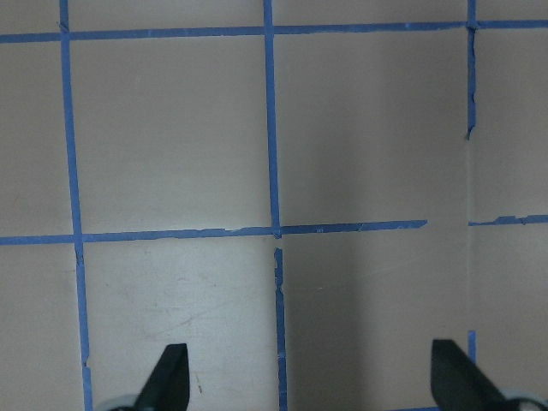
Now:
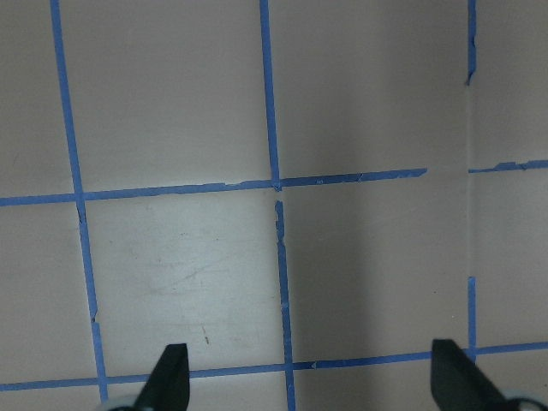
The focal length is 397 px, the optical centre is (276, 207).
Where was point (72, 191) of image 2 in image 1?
[71, 232]
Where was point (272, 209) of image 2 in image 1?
[271, 256]
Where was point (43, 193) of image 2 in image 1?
[42, 233]
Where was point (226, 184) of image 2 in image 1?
[226, 230]
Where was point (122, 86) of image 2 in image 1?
[127, 130]
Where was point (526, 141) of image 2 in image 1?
[525, 196]
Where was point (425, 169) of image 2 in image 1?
[426, 221]
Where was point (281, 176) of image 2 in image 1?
[281, 224]
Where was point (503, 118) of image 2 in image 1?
[502, 173]
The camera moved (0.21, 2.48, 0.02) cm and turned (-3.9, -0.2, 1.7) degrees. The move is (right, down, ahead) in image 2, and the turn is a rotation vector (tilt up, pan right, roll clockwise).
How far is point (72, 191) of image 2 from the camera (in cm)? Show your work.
In image 1: (71, 232)
Lens distortion: small
Without the rotation = (71, 232) rotated by (3.9, 0.2, -1.7) degrees = (74, 211)
Shift in y = 211 - 191 = 20 px
Pixels from centre = 211 - 207 = 4 px
Depth = (focal length × move down - pixels from centre × move ahead) / shift = (397 × 2.48 - 4 × 0.02) / 20 = (984.56 - 0.08) / 20 = 984.48 / 20 = 49.2 cm
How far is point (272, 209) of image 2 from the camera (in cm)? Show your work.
In image 1: (271, 256)
Lens distortion: small
Without the rotation = (271, 256) rotated by (3.9, 0.2, -1.7) degrees = (273, 229)
Shift in y = 229 - 209 = 20 px
Pixels from centre = 229 - 207 = 22 px
Depth = (focal length × move down - pixels from centre × move ahead) / shift = (397 × 2.48 - 22 × 0.02) / 20 = (984.56 - 0.44) / 20 = 984.12 / 20 = 49.2 cm
